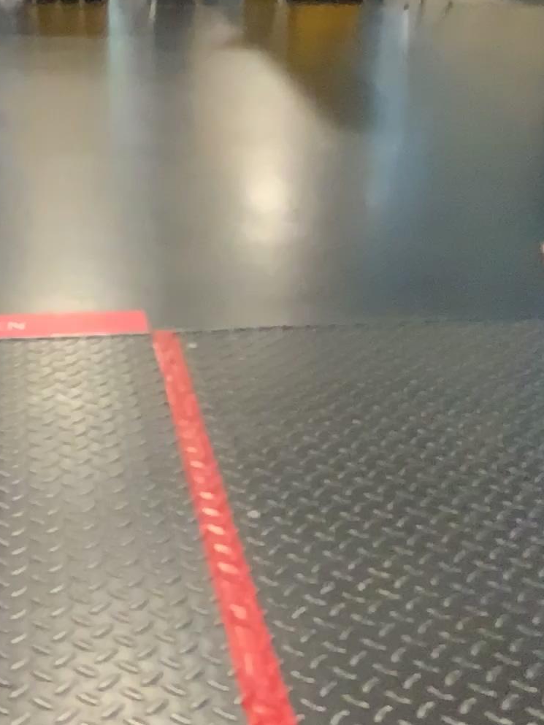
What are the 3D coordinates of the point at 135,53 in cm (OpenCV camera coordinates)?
(-54, -123, 452)

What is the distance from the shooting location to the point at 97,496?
1.52m

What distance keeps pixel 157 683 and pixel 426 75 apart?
3.46 m

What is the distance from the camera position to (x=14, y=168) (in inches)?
117

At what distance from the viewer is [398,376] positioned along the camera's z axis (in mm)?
1902

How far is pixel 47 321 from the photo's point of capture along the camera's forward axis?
2026 millimetres

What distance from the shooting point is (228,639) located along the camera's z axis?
1262mm

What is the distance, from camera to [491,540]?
4.79ft

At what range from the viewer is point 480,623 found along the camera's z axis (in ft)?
4.28

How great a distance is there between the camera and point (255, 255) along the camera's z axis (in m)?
2.41

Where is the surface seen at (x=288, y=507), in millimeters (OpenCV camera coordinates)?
(22, 190, 1514)

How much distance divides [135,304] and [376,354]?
0.47 m

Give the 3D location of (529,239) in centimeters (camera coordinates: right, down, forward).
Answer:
(57, -27, 258)

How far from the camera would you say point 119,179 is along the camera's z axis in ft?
9.56
